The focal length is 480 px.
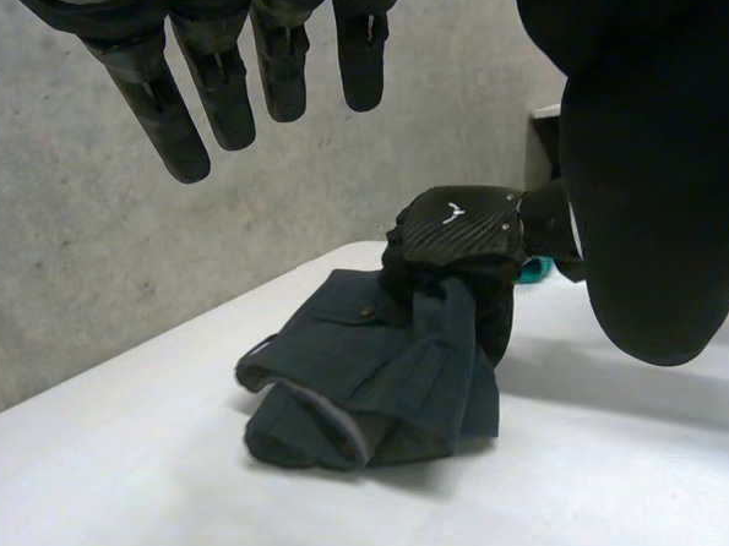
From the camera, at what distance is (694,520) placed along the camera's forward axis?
0.259 meters

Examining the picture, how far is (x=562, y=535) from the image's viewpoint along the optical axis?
10.55 inches

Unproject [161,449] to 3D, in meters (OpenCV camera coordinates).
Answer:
(-0.184, 0.161, 0.434)

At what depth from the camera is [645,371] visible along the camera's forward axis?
1.283 ft

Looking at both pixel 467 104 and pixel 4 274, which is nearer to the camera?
pixel 4 274

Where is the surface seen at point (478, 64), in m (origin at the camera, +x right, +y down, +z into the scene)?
(0.325, -0.596, 1.373)

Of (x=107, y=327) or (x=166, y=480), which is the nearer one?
(x=166, y=480)

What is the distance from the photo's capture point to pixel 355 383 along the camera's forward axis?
331 millimetres

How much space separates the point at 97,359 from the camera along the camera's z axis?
0.661 metres

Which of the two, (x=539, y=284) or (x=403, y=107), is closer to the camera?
(x=539, y=284)

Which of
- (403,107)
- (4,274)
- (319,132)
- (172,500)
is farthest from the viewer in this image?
(403,107)

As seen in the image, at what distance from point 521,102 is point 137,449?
1565mm

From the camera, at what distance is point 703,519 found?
257 mm

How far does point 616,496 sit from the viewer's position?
28.5 cm

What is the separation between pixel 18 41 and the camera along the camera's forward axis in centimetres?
57.5

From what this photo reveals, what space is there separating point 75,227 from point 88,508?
388 millimetres

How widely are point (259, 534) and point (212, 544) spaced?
0.032 m

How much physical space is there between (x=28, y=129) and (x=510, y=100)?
135.2 centimetres

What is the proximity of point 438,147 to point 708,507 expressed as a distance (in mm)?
1089

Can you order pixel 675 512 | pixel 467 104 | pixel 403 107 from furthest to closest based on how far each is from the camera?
pixel 467 104, pixel 403 107, pixel 675 512

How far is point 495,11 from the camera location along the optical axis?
4.686 ft

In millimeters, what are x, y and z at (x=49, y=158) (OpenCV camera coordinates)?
(-391, -142, 606)

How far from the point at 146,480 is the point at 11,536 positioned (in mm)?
97
